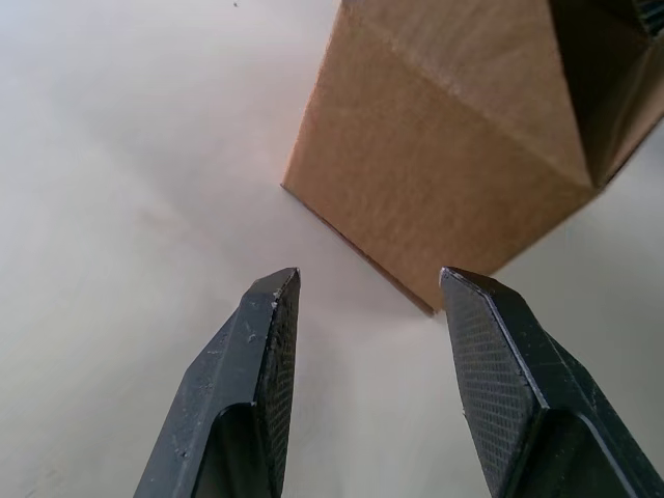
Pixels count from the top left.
[request] Report the point-to-point distance between the spot at pixel [541, 107] and the spot at pixel [272, 359].
(1) 2.7in
(2) 1.5in
[reply] 1
[request] Which is nearer to us in this shot, the spot at pixel [198, 458] or the spot at pixel [527, 80]?
(1) the spot at pixel [527, 80]
(2) the spot at pixel [198, 458]
[reply] 2
[request] Along the viewing direction, how far away is the spot at pixel [489, 154]?
(1) 3.4in
(2) 1.0in
(3) 1.9in
[reply] 1
